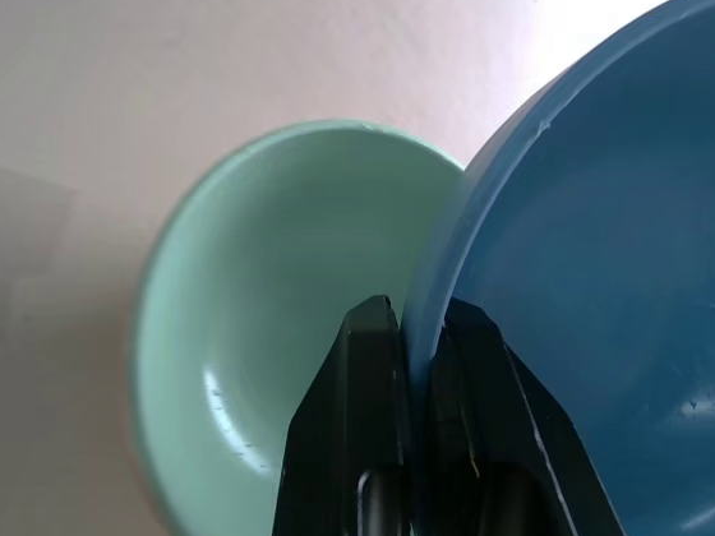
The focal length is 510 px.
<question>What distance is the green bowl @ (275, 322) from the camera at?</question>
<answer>6.5 inches</answer>
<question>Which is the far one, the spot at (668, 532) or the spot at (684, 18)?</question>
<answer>the spot at (668, 532)</answer>
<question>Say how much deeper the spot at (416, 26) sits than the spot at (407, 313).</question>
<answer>7.8 inches</answer>
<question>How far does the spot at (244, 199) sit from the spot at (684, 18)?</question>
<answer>4.0 inches</answer>
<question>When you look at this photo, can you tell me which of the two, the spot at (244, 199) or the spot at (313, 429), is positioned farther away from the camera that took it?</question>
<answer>the spot at (244, 199)</answer>
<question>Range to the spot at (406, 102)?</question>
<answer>10.1 inches</answer>
